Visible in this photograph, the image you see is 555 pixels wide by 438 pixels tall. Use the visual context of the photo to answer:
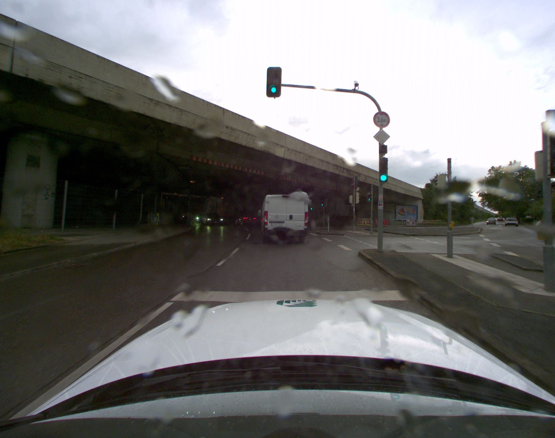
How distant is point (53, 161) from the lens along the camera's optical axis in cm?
1202

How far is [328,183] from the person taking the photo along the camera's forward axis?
25.5 metres

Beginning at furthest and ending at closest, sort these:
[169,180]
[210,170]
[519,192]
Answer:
[519,192] > [169,180] > [210,170]

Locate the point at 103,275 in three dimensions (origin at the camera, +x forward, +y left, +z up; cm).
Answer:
(586, 391, -125)

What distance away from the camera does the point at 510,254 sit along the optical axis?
789 cm

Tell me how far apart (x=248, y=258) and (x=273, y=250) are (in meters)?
1.80

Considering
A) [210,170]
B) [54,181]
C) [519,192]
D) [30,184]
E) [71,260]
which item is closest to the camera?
[71,260]

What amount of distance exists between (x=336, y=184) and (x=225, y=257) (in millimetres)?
20862

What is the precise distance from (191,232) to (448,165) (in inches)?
570

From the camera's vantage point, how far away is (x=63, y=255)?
772cm

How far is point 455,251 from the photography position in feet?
29.7

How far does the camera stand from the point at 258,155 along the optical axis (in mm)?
17074

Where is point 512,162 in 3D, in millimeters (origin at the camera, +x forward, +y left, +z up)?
(65416, -68180, 16050)

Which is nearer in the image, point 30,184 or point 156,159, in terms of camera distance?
point 30,184

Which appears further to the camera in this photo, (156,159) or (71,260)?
(156,159)

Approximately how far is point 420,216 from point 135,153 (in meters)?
42.7

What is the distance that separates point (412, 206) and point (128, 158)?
41.7 meters

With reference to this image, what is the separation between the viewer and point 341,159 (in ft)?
72.9

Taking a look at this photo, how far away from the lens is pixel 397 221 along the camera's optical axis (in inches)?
1645

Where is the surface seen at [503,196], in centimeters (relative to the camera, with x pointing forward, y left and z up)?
(6281, -6213, 605)

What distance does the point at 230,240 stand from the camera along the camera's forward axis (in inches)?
484

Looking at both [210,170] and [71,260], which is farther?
[210,170]

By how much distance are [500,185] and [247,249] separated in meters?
84.8
